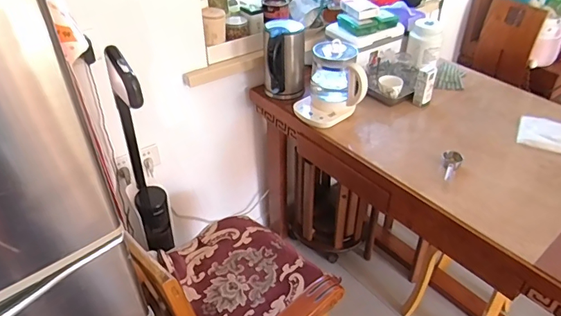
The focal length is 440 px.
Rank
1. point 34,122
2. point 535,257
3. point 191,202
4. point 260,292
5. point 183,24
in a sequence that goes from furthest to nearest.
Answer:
point 191,202 > point 183,24 > point 260,292 > point 34,122 > point 535,257

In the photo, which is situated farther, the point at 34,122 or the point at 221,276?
the point at 221,276

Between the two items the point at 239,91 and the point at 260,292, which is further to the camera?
the point at 239,91

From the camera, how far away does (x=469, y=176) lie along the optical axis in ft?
4.07

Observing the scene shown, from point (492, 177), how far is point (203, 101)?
98.2cm

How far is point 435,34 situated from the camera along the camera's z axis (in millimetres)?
1667

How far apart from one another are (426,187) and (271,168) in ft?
2.74

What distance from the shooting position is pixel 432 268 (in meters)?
1.80

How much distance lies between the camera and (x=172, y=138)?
1597mm

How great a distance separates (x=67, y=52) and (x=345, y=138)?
37.51 inches

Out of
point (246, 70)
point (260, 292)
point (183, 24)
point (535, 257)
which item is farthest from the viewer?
point (246, 70)

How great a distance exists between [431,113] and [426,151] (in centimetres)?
24.3

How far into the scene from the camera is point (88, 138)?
0.61 metres

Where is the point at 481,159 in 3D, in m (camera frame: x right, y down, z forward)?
(0.622, 0.003, 1.328)

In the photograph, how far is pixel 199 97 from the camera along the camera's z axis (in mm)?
1550

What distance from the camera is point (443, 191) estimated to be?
1210mm

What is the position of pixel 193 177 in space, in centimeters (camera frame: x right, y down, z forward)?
(-34.0, 7.7, 175.1)

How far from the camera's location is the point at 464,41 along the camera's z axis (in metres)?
2.56

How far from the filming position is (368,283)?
1.94 metres

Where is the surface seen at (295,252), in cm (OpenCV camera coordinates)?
(4.8, 30.2, 140.5)

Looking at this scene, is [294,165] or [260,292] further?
[294,165]

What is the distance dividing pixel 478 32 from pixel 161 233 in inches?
82.45

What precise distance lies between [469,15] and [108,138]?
2045 millimetres
